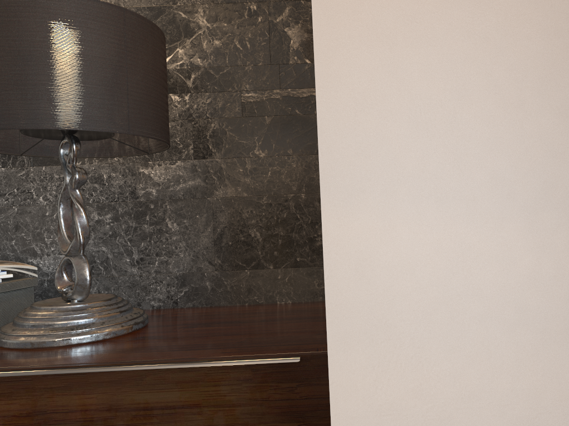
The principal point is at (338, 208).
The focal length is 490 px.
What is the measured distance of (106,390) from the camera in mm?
1135

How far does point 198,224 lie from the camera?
1.85 metres

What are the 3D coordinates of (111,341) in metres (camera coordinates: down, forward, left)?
(0.37, 1.36, 0.63)

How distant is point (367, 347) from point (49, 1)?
3.85 feet

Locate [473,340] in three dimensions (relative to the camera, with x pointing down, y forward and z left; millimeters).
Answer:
(247, 908, -250)

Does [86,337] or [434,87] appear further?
[86,337]

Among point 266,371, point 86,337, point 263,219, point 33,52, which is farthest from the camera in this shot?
point 263,219

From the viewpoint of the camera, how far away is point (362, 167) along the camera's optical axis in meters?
0.89

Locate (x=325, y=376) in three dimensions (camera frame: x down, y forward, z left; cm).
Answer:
(39, 114, 3)

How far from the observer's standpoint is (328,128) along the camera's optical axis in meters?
0.89

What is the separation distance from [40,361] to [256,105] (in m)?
1.10

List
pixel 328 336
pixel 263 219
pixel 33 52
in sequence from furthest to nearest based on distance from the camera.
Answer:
pixel 263 219 → pixel 33 52 → pixel 328 336

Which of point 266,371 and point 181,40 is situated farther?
point 181,40

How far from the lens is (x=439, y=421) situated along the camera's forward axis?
90 centimetres

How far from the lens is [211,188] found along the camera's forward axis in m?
1.85

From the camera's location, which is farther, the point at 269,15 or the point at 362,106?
the point at 269,15

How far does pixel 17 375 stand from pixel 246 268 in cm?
84

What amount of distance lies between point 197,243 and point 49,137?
601mm

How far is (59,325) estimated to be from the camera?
4.45ft

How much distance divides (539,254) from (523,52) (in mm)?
385

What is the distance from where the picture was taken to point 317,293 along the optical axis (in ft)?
6.06

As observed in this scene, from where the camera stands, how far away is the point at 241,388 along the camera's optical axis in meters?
1.14

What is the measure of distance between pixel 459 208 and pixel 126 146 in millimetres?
1373
